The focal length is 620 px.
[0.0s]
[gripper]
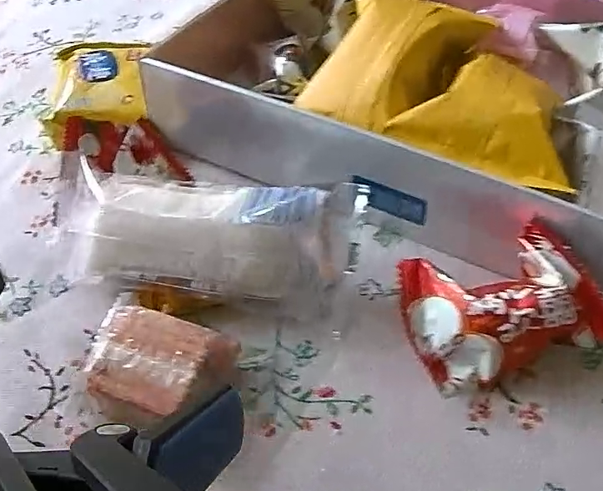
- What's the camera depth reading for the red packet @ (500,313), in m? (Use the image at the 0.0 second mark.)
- 0.193 metres
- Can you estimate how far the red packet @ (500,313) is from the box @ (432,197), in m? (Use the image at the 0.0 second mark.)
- 0.055 metres
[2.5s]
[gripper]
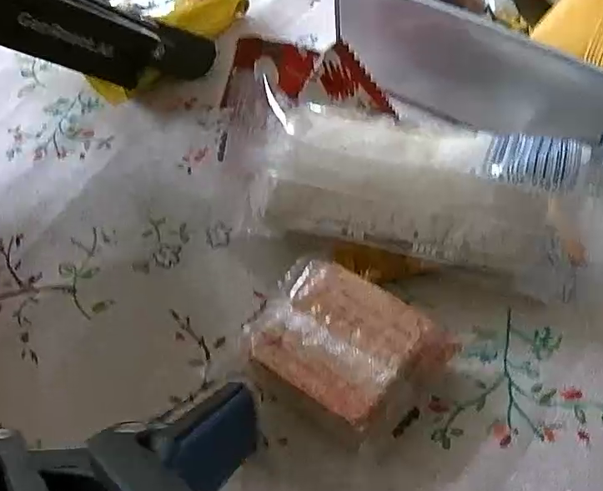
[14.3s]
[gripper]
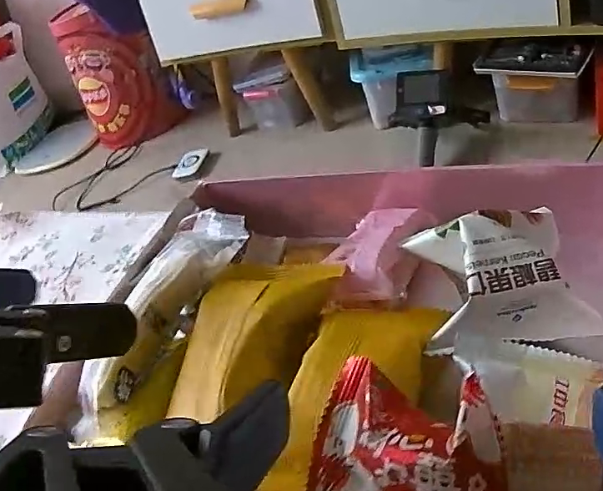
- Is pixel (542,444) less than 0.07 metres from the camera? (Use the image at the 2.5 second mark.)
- no
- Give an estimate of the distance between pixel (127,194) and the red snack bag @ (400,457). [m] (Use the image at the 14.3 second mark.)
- 1.174 metres
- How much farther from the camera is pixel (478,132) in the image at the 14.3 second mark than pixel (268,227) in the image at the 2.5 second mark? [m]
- 0.863 metres
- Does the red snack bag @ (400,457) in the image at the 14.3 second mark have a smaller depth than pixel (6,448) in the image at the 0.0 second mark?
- no
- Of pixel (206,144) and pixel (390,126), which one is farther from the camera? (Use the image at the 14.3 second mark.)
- pixel (206,144)
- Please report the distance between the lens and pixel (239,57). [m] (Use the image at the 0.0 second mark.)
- 0.325 metres
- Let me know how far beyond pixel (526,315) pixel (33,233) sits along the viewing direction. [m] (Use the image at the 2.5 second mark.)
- 0.042 metres
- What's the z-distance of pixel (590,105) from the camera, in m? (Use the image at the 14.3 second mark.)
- 1.002 metres
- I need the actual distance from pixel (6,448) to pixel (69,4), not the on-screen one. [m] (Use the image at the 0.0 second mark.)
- 0.394 metres
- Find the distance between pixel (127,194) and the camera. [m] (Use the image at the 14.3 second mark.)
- 1.260 metres
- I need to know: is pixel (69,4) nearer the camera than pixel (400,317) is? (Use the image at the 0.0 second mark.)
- no
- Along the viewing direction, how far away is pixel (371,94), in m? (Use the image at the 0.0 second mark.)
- 0.246 metres
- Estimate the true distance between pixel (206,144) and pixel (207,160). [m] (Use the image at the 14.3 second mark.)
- 0.070 metres
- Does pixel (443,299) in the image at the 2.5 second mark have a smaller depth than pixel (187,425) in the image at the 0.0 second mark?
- no
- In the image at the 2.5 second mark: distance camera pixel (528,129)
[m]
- 0.200 metres
